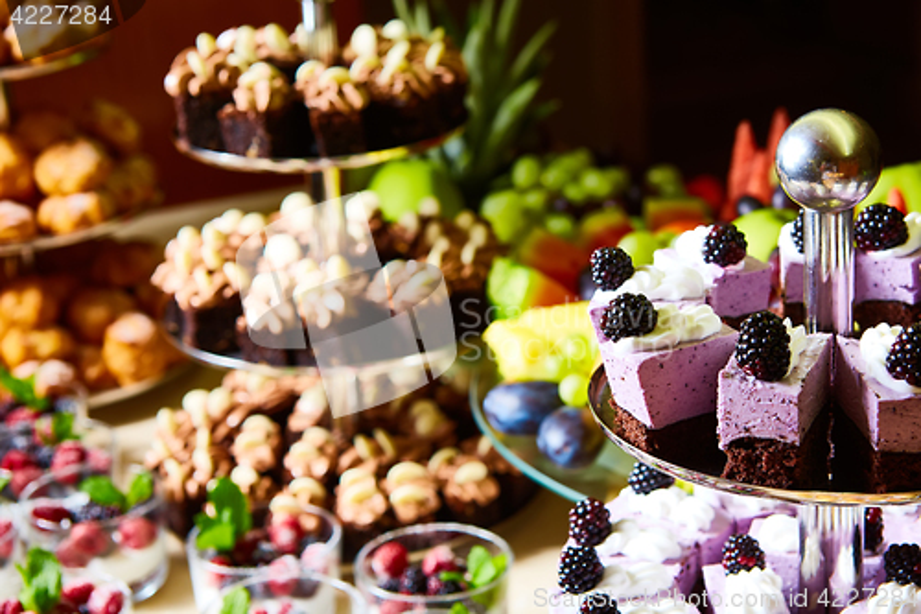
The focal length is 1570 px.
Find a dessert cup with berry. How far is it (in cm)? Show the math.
Pixel: (258, 541)
Edges: (186, 548), (341, 531)
Size in the image = sqrt((341 - 186)^2 + (548 - 531)^2) = 156 px
Actual size: about 7.0 cm
Distance = focal length * actual size / size in the image = 1570 * 7.0 / 156 = 70.4 cm
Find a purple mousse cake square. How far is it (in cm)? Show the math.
Pixel: (669, 378)
Edges: (612, 393), (728, 358)
Size in the image = sqrt((728 - 612)^2 + (393 - 358)^2) = 121 px
Actual size: about 4.2 cm
Distance = focal length * actual size / size in the image = 1570 * 4.2 / 121 = 54.5 cm
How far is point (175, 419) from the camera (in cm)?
81.4
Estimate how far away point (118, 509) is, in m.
0.737
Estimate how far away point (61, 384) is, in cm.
87.2
